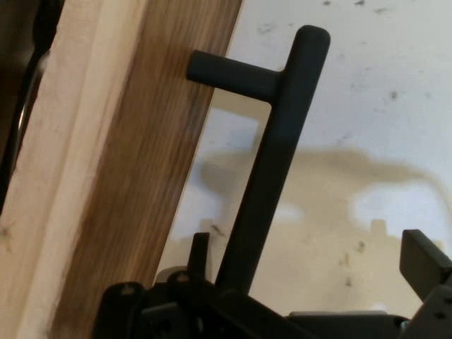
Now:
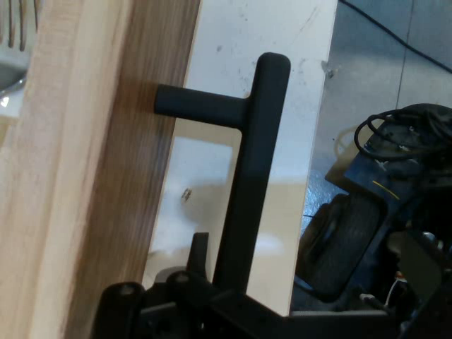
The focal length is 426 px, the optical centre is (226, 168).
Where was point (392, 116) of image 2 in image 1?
out of view
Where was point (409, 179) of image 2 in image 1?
out of view
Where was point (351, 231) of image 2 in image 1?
out of view
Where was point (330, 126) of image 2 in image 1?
out of view
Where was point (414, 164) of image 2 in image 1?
out of view
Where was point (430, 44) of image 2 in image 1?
out of view
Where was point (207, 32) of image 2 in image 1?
out of view
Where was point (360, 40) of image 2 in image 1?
out of view
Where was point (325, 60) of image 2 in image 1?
out of view
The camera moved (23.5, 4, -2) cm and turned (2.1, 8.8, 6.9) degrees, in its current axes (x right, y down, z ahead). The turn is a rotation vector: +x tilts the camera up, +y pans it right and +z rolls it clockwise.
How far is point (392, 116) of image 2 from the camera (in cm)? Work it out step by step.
In image 1: out of view, so can't triangulate
Depth by eye ≈ 76.2 cm
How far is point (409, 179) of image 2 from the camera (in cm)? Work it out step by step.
In image 1: out of view, so can't triangulate
Depth by eye ≈ 75.1 cm
